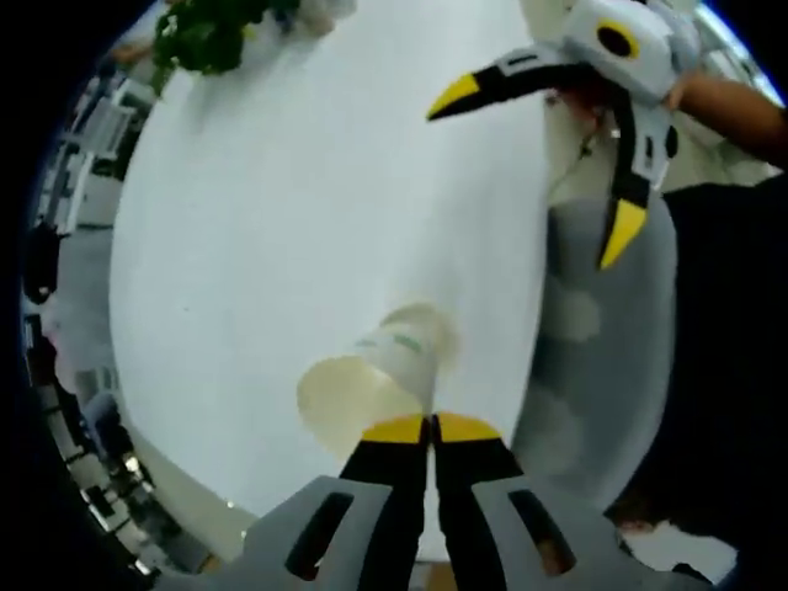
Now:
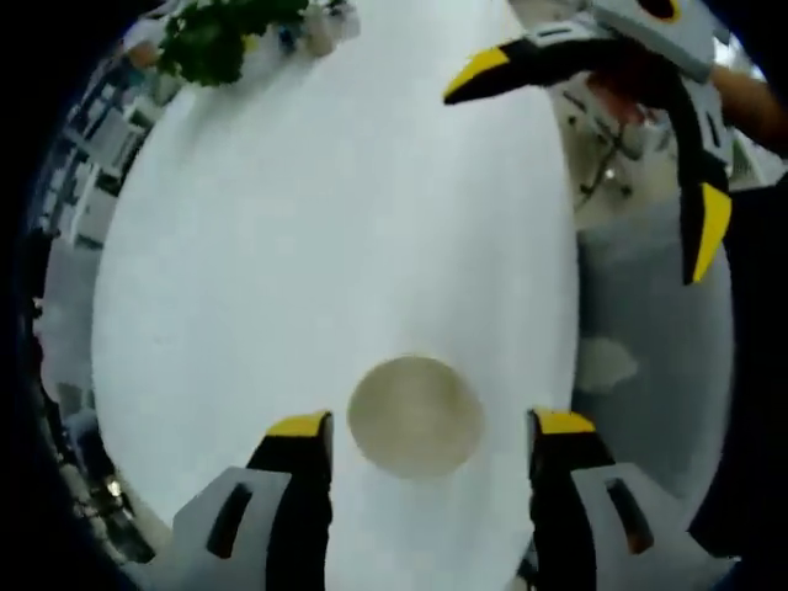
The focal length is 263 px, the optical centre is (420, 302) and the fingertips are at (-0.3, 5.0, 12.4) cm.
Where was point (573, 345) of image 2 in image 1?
[538, 297]
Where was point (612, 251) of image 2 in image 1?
[573, 227]
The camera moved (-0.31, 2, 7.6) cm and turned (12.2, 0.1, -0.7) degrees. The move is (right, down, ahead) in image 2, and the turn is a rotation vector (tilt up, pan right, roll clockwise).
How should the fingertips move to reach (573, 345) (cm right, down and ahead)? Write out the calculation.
Same point in image 1: (538, 297)
Lens distortion: too large to triangulate
Depth by eye ≈ 23.9 cm
Right of the camera ≈ 16.0 cm
Down from the camera ≈ 4.4 cm
From the fingertips = (right, down, depth) - fingertips = (16.0, 4.4, 23.9) - (-0.3, 5.0, 12.4) = (16.3, -0.6, 11.5) cm
Between the fingers? no
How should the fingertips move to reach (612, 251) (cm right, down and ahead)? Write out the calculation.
Same point in image 1: (573, 227)
Lens distortion: too large to triangulate
Depth by eye ≈ 22.8 cm
Right of the camera ≈ 21.1 cm
Down from the camera ≈ -5.6 cm
From the fingertips = (right, down, depth) - fingertips = (21.1, -5.6, 22.8) - (-0.3, 5.0, 12.4) = (21.4, -10.6, 10.4) cm
Between the fingers? no
